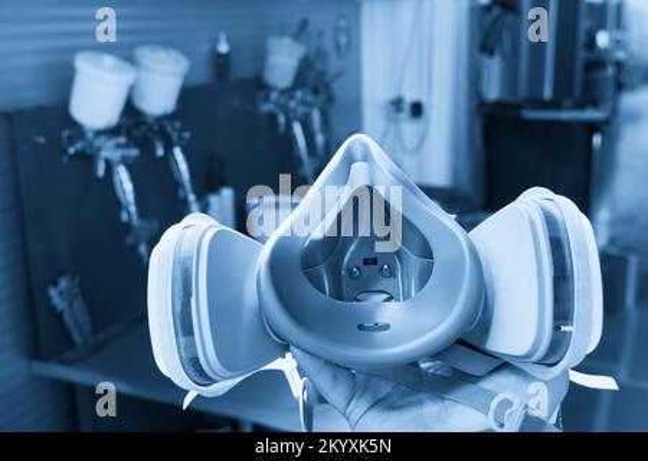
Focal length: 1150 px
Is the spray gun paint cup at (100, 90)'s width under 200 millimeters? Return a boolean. true
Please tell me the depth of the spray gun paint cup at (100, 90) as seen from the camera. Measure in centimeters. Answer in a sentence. The range from the camera to the spray gun paint cup at (100, 90) is 142.9 centimeters.
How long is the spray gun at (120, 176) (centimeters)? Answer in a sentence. The physical length of the spray gun at (120, 176) comes to roughly 18.7 centimeters.
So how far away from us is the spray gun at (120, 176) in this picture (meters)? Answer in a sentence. From the viewpoint of this photo, the spray gun at (120, 176) is 1.515 meters away.
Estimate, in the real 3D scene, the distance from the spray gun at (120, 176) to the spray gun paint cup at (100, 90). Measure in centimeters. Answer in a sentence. A straight line from the spray gun at (120, 176) to the spray gun paint cup at (100, 90) would be 13.5 centimeters long.
